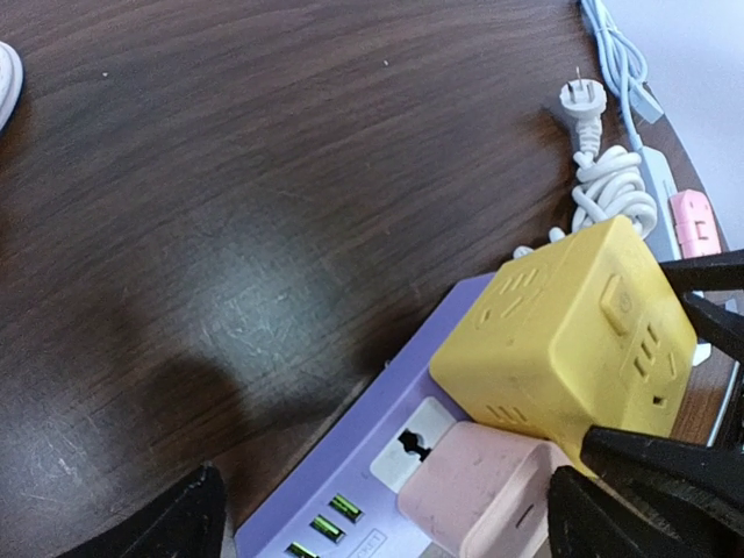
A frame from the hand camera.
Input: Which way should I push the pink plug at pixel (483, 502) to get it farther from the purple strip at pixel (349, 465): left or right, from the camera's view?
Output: Right.
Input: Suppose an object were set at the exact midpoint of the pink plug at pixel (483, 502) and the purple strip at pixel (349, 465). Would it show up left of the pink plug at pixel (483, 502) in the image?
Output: Yes.
